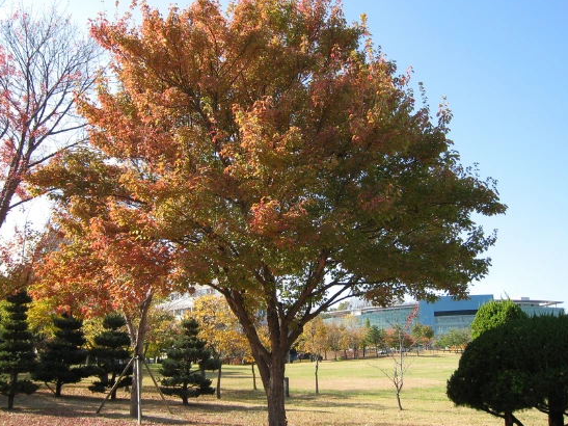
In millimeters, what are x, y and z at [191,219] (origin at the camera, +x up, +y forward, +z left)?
(-101, 7272, 1394)

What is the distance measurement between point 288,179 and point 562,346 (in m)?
6.03

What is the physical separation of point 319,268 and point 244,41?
4115 mm

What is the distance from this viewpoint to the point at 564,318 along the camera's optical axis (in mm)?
9696

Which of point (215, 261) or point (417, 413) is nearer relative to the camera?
point (215, 261)

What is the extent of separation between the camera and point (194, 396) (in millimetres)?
21290

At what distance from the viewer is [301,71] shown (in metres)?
8.90

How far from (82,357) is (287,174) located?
62.8 ft

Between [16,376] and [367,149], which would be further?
[16,376]

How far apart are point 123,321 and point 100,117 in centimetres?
1666

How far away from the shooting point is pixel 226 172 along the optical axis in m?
7.82

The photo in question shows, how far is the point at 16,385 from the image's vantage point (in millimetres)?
16061

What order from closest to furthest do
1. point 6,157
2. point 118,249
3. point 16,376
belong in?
1. point 118,249
2. point 6,157
3. point 16,376

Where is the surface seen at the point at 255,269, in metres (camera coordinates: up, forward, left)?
(-0.96, 8.25, 0.48)

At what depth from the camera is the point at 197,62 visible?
8.49m

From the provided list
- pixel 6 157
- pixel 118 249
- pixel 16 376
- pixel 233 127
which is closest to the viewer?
pixel 118 249

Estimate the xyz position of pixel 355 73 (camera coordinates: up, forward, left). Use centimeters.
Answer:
(235, 818, -120)

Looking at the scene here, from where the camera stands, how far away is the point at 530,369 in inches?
353

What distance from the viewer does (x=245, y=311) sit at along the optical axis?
9.95 meters

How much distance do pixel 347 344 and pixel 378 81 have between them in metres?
75.8

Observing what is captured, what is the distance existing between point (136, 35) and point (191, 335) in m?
18.1

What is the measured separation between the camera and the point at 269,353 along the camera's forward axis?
32.3ft
